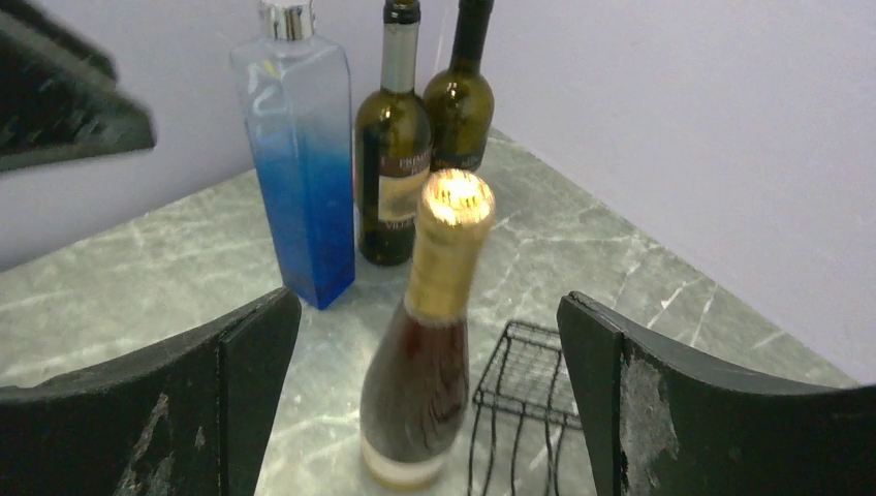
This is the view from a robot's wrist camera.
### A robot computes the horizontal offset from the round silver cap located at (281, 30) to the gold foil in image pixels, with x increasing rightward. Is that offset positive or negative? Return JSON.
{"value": "positive"}

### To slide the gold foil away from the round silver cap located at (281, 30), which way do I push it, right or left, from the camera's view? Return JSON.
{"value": "right"}

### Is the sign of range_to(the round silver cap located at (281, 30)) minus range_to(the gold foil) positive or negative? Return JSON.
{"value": "positive"}

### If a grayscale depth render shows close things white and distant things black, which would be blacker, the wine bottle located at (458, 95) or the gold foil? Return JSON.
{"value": "the wine bottle"}

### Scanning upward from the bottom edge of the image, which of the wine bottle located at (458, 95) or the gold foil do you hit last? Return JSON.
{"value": "the wine bottle"}

